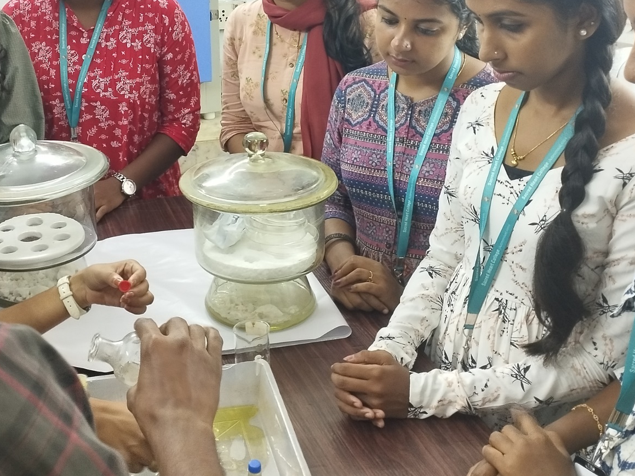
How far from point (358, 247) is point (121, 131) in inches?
31.8

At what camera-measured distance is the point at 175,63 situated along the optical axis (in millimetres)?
2262

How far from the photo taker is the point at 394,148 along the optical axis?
1.81 meters

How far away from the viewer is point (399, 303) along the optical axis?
1.58m

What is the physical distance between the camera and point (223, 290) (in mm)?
1567

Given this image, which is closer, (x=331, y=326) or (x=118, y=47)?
(x=331, y=326)

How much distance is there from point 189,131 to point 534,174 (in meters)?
1.24

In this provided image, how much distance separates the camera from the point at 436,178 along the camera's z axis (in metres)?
1.74

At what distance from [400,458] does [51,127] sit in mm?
1506

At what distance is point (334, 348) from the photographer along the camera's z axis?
147 cm

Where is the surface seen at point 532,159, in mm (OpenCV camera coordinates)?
(379, -140, 1406)

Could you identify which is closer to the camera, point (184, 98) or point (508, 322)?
point (508, 322)

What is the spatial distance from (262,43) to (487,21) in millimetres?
1155

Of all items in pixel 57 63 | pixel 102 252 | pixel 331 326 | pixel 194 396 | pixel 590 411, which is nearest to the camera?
pixel 194 396

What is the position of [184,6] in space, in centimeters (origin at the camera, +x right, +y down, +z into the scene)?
(-67, -117, 383)

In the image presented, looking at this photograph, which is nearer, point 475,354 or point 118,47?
point 475,354

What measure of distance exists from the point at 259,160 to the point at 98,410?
1.90 ft

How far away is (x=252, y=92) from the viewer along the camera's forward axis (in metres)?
2.42

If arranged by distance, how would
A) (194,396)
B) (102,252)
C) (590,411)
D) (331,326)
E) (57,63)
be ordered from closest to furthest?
(194,396) → (590,411) → (331,326) → (102,252) → (57,63)

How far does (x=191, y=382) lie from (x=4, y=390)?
1.41 feet

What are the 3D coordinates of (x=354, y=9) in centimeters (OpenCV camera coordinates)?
(11, -69, 232)

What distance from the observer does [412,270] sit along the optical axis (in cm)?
182

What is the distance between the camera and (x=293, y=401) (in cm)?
132
